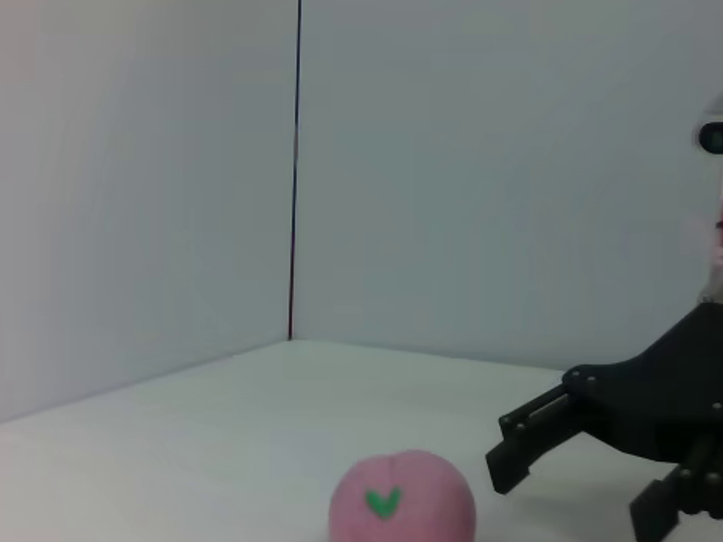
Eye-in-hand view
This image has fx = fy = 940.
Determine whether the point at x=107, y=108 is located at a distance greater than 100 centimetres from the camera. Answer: No
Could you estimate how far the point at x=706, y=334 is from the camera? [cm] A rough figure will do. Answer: 41 centimetres or so.
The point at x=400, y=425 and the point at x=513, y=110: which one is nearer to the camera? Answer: Closer: the point at x=400, y=425
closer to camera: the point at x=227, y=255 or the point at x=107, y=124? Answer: Pretty sure it's the point at x=107, y=124.
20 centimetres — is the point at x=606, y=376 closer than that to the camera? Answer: No
